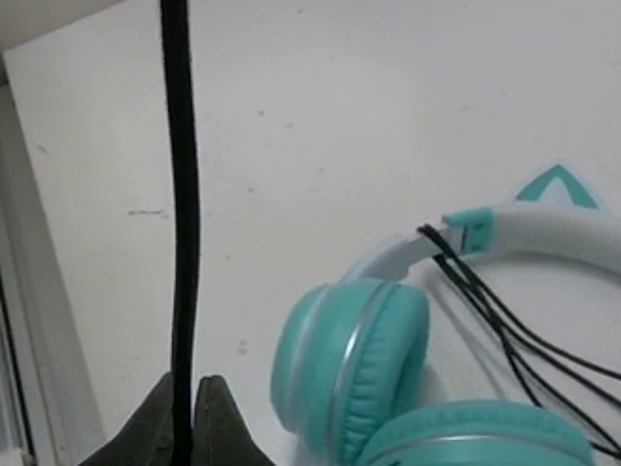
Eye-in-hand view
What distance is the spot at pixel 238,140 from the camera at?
Depth: 0.497 m.

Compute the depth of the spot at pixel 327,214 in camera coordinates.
About 0.441 m.

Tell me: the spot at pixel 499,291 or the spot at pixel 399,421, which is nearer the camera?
the spot at pixel 399,421

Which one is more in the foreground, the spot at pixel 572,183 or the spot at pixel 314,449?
The spot at pixel 314,449 is closer.

